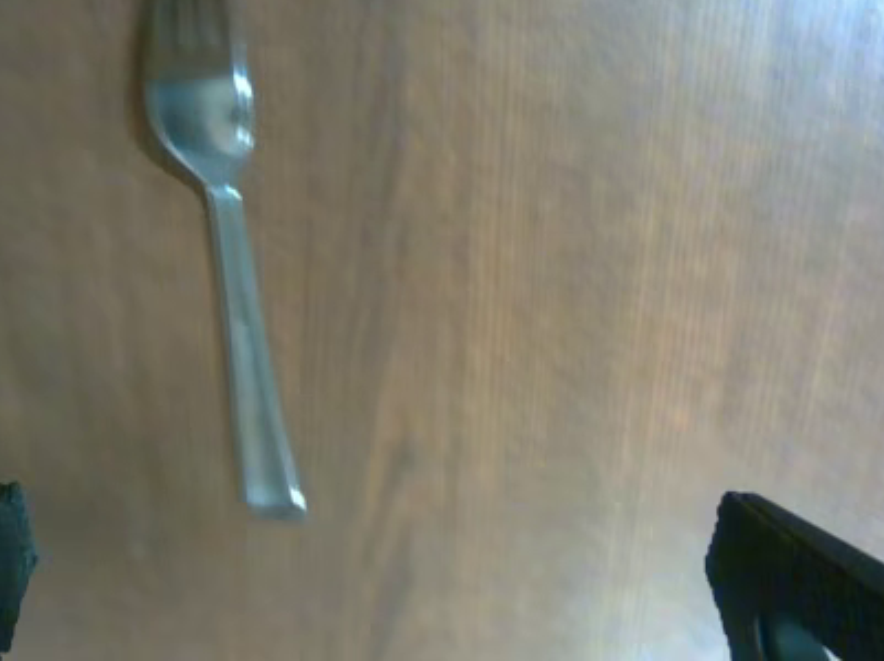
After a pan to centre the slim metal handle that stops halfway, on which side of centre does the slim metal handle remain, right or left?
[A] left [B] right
[A] left
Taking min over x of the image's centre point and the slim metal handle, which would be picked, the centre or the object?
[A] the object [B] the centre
[A] the object
